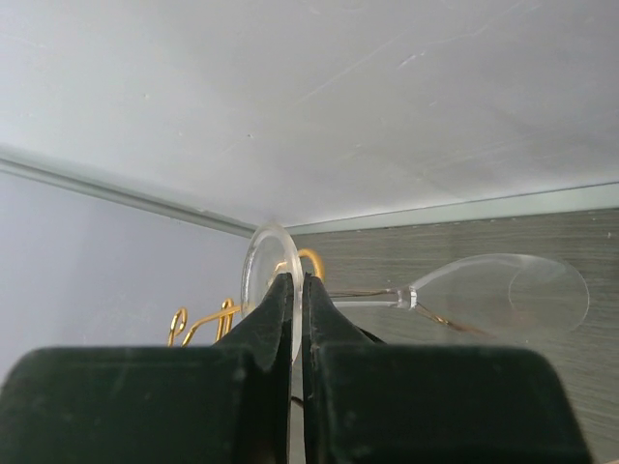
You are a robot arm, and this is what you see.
Which is at less depth: the spot at pixel [297, 44] or the spot at pixel [561, 324]?

spot at pixel [297, 44]

Which one is less deep in the scene, the spot at pixel [383, 245] or the spot at pixel [586, 23]?

spot at pixel [586, 23]

How far off is the spot at pixel [461, 49] from whoever took this picture (inches)? Just the number.

8.0

Distance from camera to the spot at pixel [267, 323]: does it exceed 5.2 inches? (yes/no)

No

What's the 3D distance the spot at pixel [267, 323] to the spot at pixel [586, 23] (inches)? Just the number.

7.9

